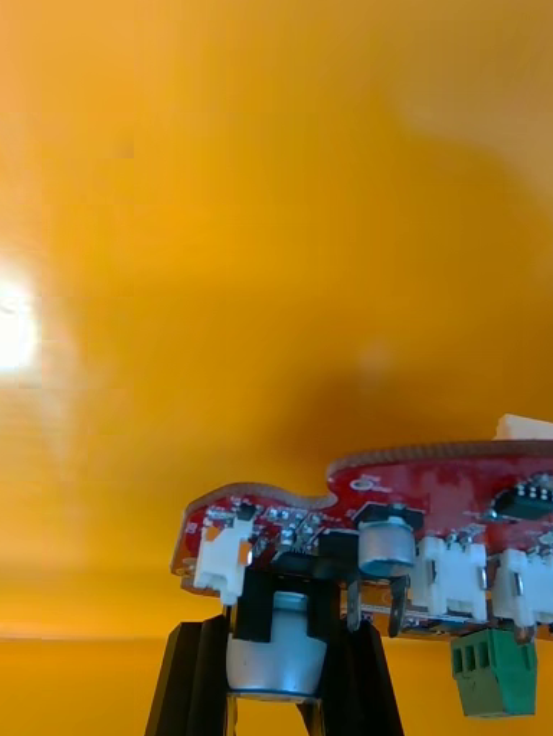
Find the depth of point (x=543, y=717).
16.7cm
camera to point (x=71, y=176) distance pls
7.6cm
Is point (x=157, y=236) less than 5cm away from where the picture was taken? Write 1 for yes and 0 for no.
0
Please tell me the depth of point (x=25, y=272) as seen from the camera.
8.5cm
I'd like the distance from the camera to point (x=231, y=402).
10.5cm
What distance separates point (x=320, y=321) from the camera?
9.3cm
